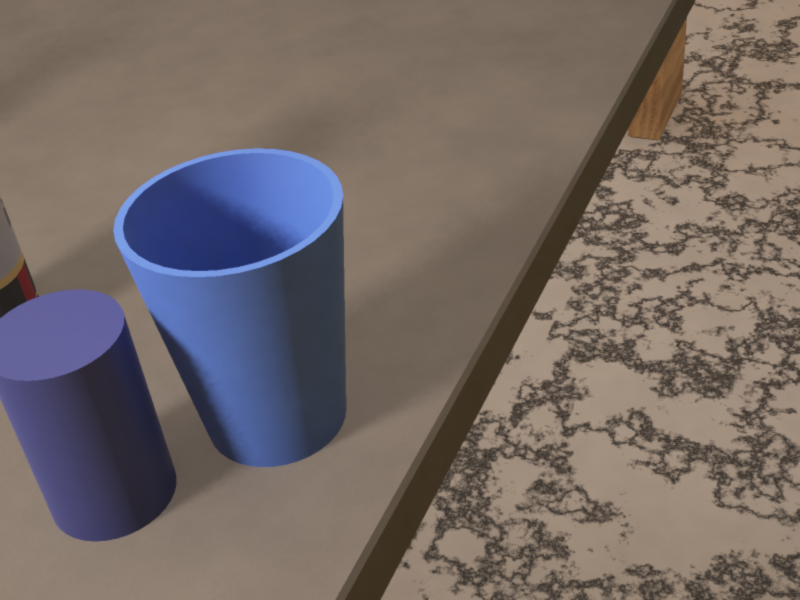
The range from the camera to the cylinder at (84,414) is 13.4 in.
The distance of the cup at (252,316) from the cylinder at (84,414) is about 2.4 in.
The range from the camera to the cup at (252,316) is 13.4 in.
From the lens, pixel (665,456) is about 50.4 in away.
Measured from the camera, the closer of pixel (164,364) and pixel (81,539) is pixel (81,539).
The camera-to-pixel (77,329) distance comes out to 13.7 in.
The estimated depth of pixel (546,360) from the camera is 56.4 in.
